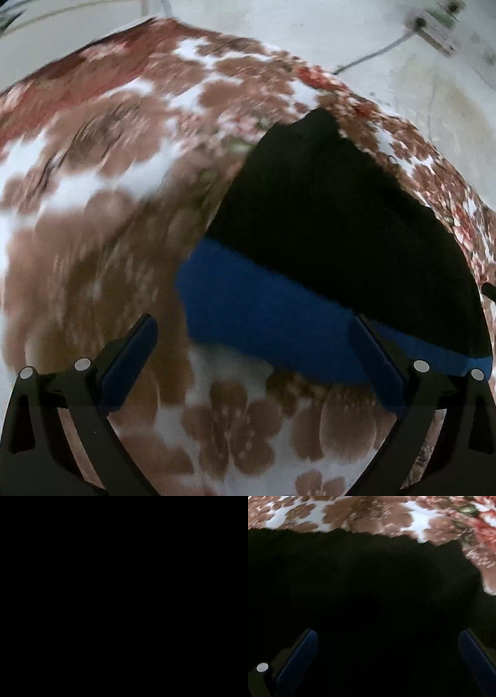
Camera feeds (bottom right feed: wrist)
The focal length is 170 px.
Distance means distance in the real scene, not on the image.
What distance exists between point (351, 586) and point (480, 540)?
0.277 meters

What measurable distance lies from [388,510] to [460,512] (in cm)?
17.3

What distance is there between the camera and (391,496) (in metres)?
0.384

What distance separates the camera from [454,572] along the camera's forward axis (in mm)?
213

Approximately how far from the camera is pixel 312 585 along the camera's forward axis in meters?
0.198

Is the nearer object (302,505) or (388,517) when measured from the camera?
(388,517)

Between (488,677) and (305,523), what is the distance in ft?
1.367

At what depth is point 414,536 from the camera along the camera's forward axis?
1.032 ft

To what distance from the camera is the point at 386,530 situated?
0.328 meters

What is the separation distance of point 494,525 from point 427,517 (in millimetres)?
175

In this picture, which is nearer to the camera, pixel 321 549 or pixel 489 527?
pixel 321 549

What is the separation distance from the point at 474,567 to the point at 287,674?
249mm

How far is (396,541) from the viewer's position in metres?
0.227

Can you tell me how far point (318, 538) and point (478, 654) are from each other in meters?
0.238

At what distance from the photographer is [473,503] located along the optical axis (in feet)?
1.117

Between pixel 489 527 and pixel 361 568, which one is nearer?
pixel 361 568

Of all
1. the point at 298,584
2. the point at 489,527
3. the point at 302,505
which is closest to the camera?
the point at 298,584

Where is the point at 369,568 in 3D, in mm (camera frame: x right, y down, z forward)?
(-2, -33, 203)

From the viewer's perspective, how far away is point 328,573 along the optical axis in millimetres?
202

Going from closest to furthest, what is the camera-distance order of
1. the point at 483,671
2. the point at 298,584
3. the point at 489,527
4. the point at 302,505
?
the point at 483,671, the point at 298,584, the point at 489,527, the point at 302,505

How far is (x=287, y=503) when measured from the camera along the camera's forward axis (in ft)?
1.368

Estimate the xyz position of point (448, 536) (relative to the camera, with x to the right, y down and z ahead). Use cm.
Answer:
(15.0, -11.8, 30.5)

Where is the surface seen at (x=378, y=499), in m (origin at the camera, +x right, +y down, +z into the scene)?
(0.010, -0.242, 0.385)
